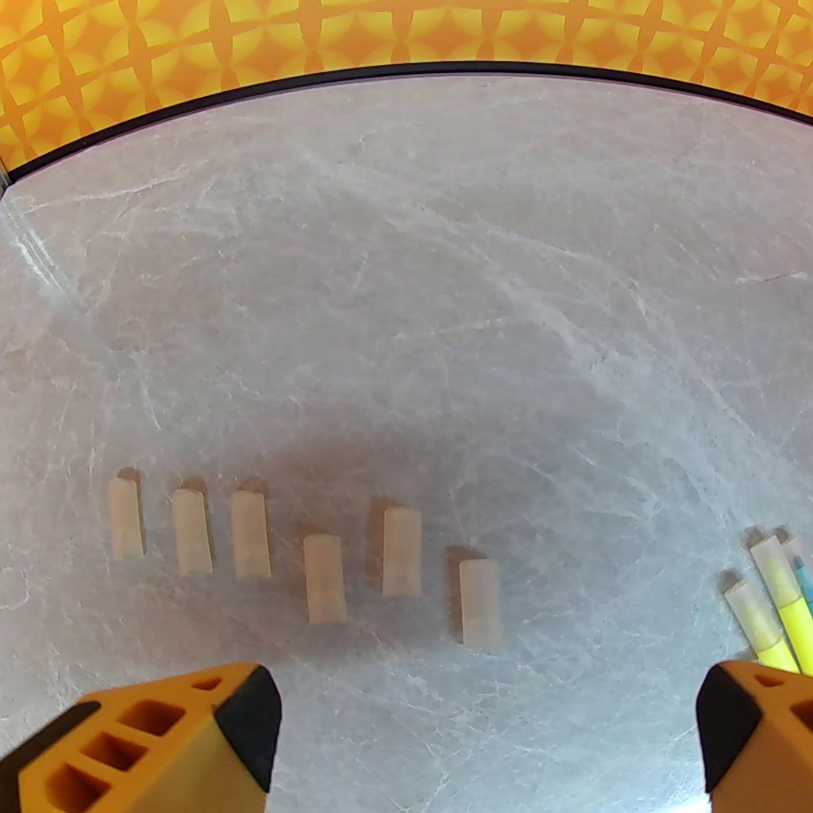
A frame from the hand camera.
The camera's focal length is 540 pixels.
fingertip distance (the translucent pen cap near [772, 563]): 20.0 cm
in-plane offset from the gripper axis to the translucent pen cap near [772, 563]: 15.4 cm right, then 7.8 cm down
